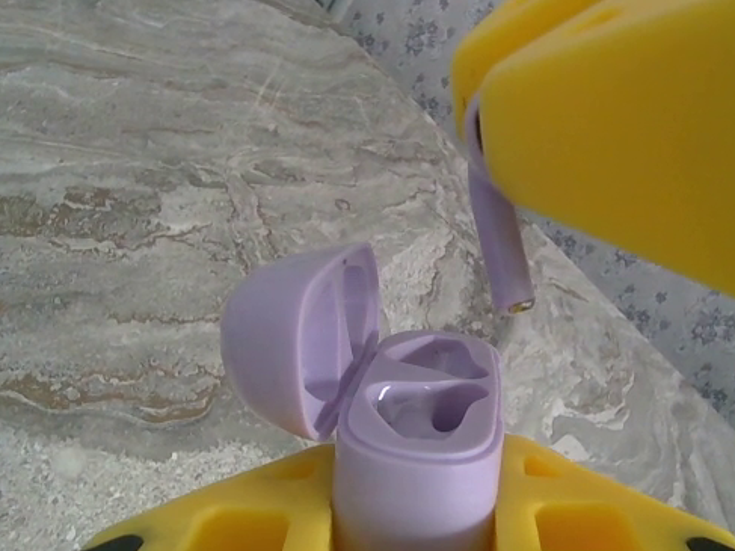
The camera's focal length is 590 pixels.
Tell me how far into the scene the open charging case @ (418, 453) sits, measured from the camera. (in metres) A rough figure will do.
It's about 0.06 m away.
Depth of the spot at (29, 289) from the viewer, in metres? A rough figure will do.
That's 0.27 m.
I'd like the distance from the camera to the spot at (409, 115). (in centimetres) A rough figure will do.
Roughly 60 cm.
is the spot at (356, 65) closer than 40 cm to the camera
Nope
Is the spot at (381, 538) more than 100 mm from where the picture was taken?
Nope
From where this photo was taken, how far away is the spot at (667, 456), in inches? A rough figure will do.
Estimated at 18 in.
